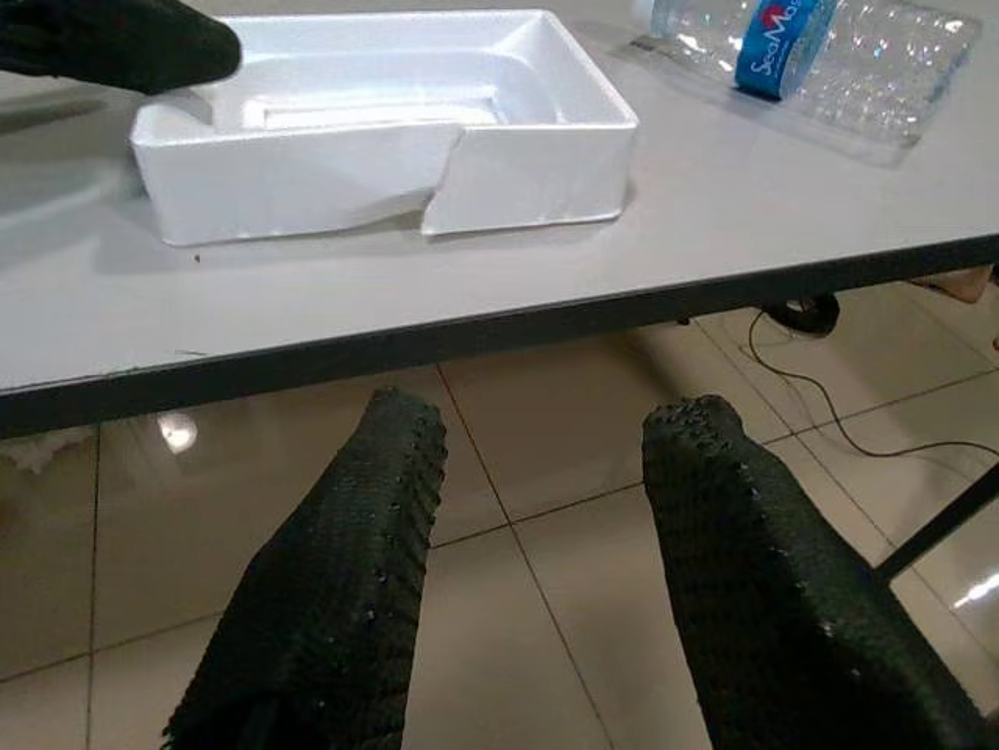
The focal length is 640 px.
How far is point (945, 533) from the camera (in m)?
0.796
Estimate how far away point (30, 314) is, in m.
0.167
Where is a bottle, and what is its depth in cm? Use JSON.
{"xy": [812, 53], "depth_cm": 29.3}
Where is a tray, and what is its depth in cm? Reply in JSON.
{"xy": [392, 127], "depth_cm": 18.6}
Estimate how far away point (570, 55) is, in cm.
24.0
